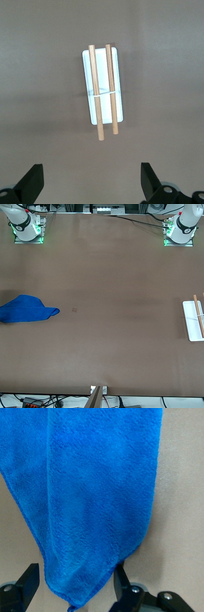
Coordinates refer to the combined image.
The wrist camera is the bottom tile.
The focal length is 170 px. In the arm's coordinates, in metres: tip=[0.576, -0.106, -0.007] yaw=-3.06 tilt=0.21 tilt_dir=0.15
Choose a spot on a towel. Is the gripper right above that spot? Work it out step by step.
Towel: pixel (79, 493)
Where the gripper would land: (77, 571)
Gap right in the picture ≈ 0.009 m
Gap up in the picture ≈ 0.077 m
Picture right, in the arm's axes = (cos(yaw), sin(yaw)) = (cos(-3.06), sin(-3.06)) = (-0.997, -0.082)
Picture up, in the arm's axes = (-sin(yaw), cos(yaw)) = (0.082, -0.997)
Move = gap right · picture right + gap up · picture up = 0.009 · (-0.997, -0.082) + 0.077 · (0.082, -0.997) = (-0.003, -0.078) m
New position = tip + move = (0.576, -0.106) + (-0.003, -0.078) = (0.573, -0.184) m
Length of the move = √((-0.003)² + (-0.078)²) = 0.078 m
Lined up (within 0.02 m)? 0.078 ≥ 0.02, so no
